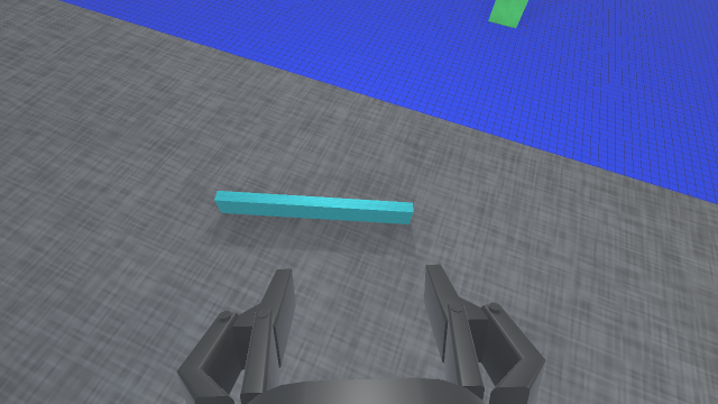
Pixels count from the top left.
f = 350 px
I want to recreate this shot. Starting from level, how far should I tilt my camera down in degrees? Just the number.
57

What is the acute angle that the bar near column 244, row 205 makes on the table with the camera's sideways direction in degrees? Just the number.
2

